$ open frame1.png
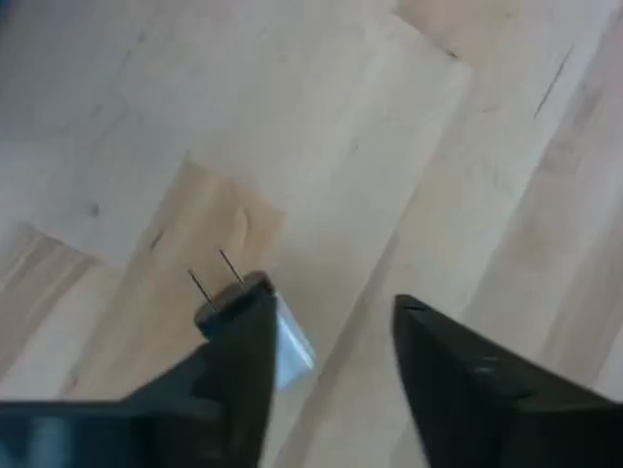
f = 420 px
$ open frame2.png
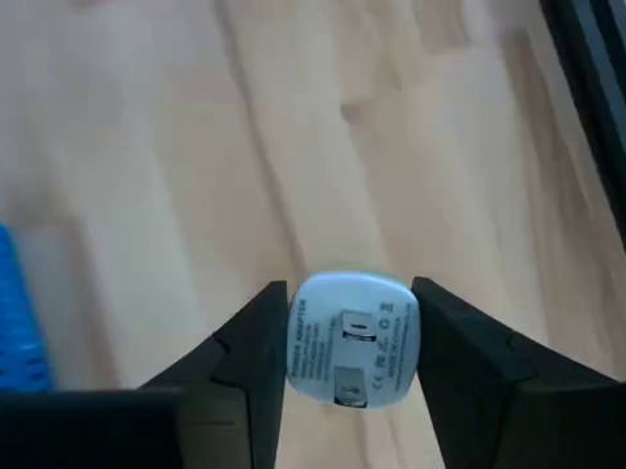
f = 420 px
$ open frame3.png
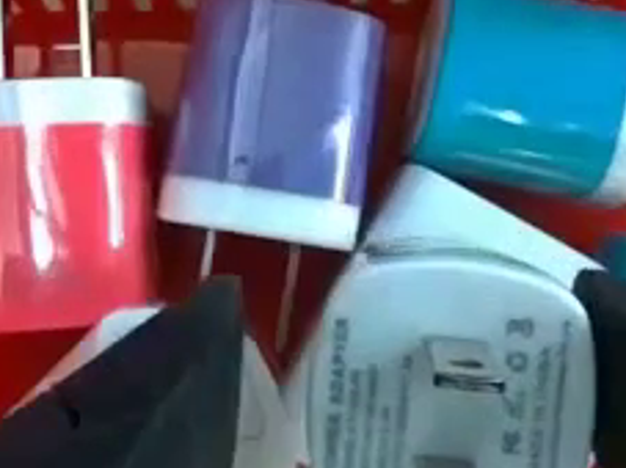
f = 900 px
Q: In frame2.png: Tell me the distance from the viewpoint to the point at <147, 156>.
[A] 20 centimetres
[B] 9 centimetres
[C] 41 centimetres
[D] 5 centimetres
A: A
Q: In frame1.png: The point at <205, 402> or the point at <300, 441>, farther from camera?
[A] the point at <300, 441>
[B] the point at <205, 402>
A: A
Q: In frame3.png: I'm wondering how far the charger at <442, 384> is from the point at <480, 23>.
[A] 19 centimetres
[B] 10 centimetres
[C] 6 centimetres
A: C
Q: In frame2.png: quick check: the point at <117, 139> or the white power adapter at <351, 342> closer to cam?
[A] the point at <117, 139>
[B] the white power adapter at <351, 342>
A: B
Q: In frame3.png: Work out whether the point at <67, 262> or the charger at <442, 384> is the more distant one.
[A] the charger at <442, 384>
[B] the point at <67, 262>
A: B
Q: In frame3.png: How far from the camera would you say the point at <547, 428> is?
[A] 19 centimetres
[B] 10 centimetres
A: B
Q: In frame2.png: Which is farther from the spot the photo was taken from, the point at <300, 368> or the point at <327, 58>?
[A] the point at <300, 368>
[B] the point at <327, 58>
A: B
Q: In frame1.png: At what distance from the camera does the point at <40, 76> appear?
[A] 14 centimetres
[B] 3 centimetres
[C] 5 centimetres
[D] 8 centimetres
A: A
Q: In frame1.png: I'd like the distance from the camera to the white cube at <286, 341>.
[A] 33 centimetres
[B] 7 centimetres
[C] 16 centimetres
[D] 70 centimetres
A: C
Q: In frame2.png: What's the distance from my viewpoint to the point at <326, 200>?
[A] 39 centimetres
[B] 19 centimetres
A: B
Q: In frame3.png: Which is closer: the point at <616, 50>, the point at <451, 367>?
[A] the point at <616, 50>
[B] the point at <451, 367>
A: B
